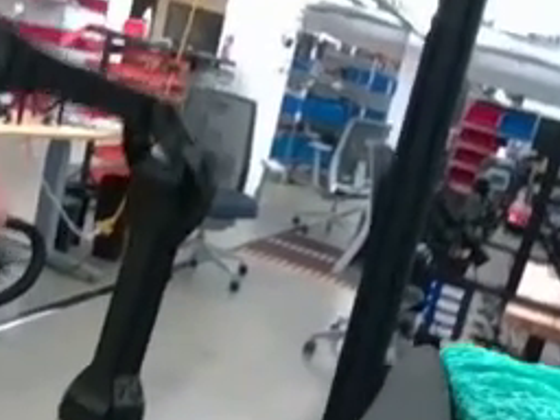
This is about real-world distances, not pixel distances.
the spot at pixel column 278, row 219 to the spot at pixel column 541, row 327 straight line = 343.8 centimetres
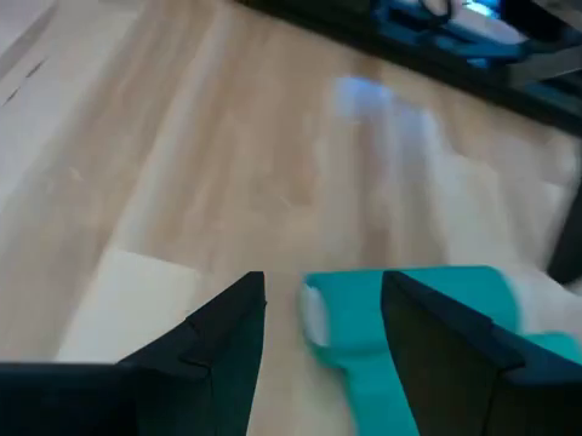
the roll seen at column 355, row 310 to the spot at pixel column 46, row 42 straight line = 21.2 centimetres
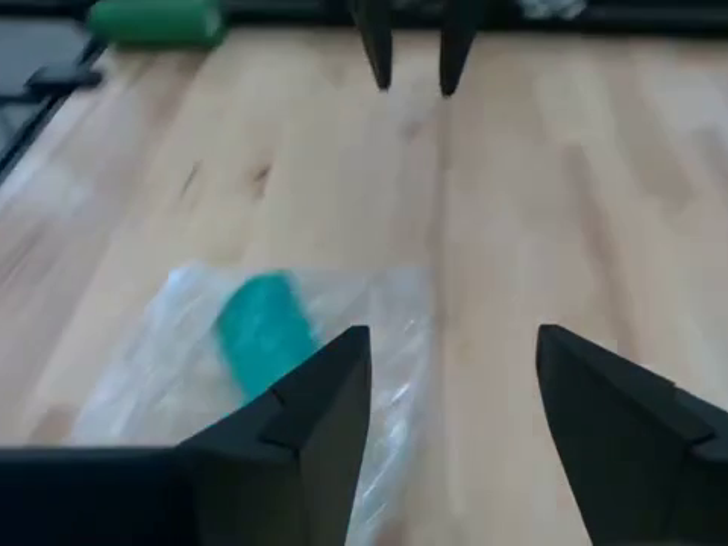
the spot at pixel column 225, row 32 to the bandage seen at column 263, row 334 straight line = 36.8 centimetres
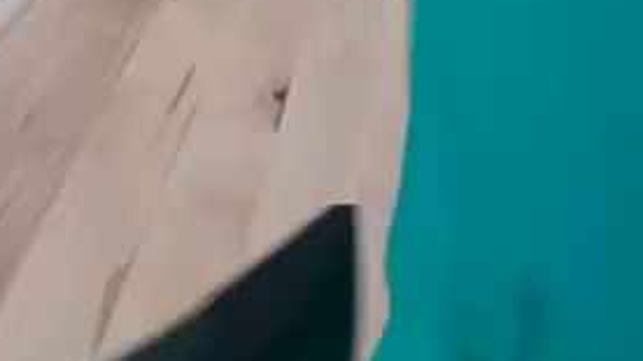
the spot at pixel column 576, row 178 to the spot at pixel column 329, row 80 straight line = 34.8 centimetres
